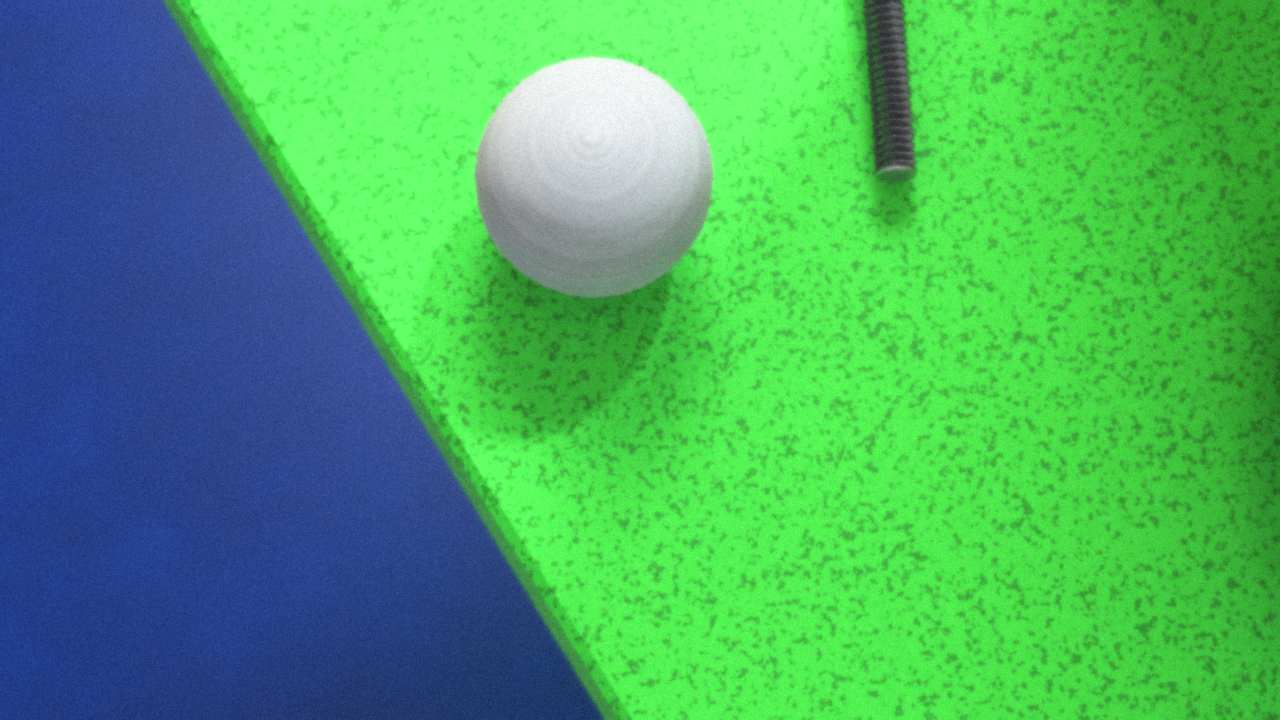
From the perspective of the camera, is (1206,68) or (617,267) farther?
(1206,68)

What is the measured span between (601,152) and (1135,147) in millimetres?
109

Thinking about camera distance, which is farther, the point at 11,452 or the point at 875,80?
the point at 11,452

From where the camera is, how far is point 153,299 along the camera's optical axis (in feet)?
4.411

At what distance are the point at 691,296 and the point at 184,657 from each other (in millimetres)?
781

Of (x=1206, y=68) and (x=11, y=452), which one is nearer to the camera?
(x=1206, y=68)

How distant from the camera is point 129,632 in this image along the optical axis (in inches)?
51.24

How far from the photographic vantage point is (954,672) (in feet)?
1.763

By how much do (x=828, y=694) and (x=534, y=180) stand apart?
4.14 inches

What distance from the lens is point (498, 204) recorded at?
52.9cm

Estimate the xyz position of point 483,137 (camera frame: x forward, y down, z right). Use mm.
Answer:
(536, -39, -28)

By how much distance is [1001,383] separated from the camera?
553 mm

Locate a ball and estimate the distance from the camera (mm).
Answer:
(593, 177), 520 mm

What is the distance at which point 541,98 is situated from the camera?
527 mm

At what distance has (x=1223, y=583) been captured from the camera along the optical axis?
54.2 cm

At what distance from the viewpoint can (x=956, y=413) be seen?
0.551 meters

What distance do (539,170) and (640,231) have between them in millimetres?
21

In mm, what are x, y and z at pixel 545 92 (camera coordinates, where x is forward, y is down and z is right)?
(527, -47, -16)
